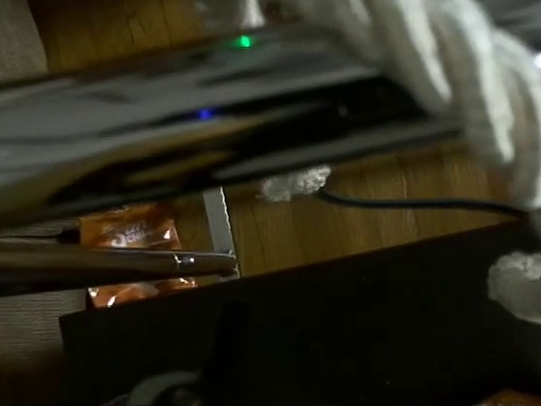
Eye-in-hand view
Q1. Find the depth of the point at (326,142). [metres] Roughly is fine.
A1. Looks like 0.11m.

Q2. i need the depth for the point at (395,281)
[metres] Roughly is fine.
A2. It's roughly 0.50m from the lens.

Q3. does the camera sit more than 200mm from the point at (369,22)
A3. No

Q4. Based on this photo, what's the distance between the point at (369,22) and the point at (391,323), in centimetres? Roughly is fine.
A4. approx 42cm

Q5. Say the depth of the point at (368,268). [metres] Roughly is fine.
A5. The camera is 0.50m from the point at (368,268).

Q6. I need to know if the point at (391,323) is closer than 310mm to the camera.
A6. No

